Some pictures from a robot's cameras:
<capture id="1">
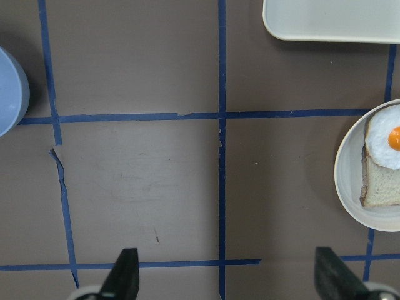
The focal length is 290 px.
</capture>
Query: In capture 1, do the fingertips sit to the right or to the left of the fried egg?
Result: Left.
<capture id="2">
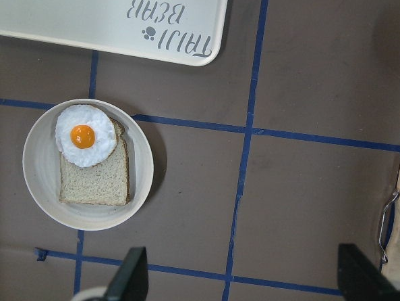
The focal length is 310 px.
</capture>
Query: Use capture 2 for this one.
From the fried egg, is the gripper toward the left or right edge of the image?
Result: Right.
